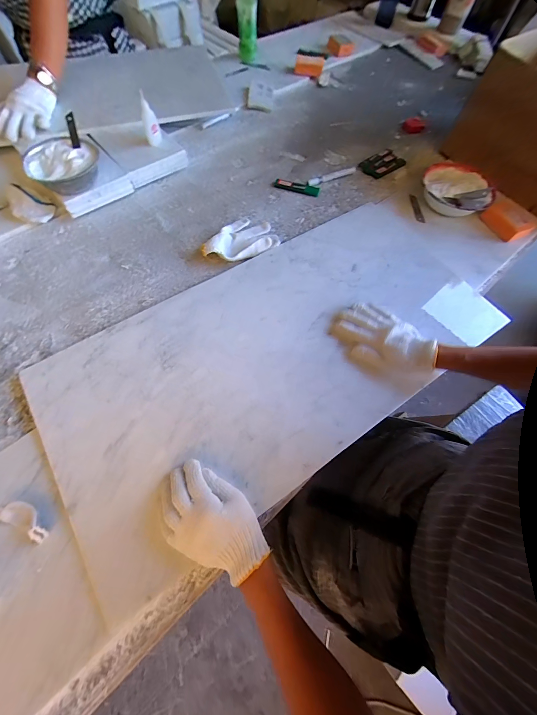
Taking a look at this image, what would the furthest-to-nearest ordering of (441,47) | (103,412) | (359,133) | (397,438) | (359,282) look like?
(441,47) → (359,133) → (359,282) → (397,438) → (103,412)

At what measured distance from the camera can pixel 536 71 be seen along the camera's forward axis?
600mm

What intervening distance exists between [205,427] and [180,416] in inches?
1.73

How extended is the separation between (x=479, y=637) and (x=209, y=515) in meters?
0.263

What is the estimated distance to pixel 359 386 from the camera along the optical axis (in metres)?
0.450

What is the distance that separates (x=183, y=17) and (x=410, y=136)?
168.4cm

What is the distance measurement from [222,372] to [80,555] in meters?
0.308

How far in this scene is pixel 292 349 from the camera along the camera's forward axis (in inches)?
18.77

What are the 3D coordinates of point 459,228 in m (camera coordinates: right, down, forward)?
(0.438, -0.297, 0.609)

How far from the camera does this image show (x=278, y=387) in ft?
1.472

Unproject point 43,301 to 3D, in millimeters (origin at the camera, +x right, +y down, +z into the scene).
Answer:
(-444, -111, 523)

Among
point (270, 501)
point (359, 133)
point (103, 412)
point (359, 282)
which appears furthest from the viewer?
point (359, 133)

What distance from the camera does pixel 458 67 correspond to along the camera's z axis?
851 millimetres

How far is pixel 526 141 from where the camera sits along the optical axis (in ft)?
1.873

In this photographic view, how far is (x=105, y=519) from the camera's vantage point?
36.4 cm

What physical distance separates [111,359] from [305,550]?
473 mm

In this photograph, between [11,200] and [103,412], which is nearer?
[103,412]

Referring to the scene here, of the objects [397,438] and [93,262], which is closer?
[397,438]

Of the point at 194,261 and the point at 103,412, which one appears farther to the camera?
the point at 194,261

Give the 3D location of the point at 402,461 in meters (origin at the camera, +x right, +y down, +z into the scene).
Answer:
(0.208, 0.162, 0.412)

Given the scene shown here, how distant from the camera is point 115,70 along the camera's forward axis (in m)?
0.807

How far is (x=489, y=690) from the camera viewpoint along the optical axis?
154mm

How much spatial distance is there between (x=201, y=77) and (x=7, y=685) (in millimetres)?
1295
